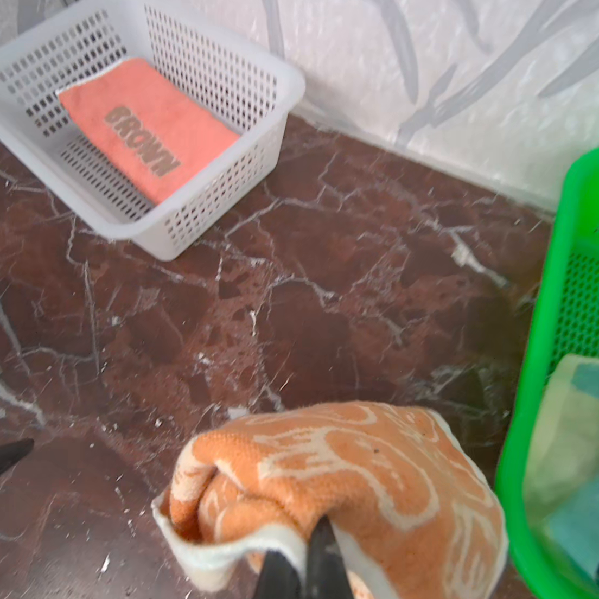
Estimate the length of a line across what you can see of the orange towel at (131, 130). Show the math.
True size ≈ 13.6 cm
Opposite edges: (107, 156), (175, 87)
Size in the image = √((175 − 107)² + (156 − 87)²) = 97 px
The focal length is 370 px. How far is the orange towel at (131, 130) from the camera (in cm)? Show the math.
Depth = focal length × true size / size in the image = 370 × 13.6 / 97 = 51.9 cm
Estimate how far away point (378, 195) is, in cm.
45.5
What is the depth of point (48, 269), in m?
0.44
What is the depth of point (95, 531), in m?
0.32
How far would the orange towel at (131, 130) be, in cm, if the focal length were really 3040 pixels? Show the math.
Depth = focal length × true size / size in the image = 3040 × 13.6 / 97 = 426.2 cm
